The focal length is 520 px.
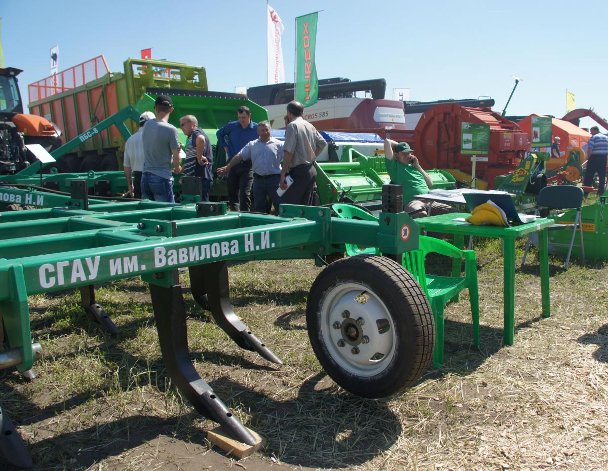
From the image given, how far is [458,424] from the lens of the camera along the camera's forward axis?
2.36 m

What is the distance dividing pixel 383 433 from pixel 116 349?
6.01 feet

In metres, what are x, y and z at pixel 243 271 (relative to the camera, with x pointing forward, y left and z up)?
(5.25, 0.61, -0.36)

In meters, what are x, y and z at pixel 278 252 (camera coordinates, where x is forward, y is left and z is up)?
(3.21, 0.16, -0.11)

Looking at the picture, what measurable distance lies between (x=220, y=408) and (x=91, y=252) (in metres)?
0.88

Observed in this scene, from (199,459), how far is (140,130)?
436 cm

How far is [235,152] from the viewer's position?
6.71m

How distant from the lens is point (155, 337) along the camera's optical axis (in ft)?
11.3

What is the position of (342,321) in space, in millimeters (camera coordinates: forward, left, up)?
(2406, -176, -395)

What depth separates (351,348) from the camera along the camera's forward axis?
2.39 m

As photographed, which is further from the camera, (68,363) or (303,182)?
(303,182)

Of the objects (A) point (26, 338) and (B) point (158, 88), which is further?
(B) point (158, 88)

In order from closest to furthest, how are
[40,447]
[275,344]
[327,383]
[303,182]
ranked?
[40,447], [327,383], [275,344], [303,182]

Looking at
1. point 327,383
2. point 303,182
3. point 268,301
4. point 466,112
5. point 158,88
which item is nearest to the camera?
point 327,383

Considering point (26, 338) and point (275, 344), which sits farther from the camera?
point (275, 344)

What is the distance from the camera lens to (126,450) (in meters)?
2.16

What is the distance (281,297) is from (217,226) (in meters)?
1.84

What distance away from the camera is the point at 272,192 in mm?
5988

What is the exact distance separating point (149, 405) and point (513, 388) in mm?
1852

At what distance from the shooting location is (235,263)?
5570 millimetres

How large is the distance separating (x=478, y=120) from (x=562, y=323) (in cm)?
909

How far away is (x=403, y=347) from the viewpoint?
215 cm

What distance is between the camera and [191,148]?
6.08 m
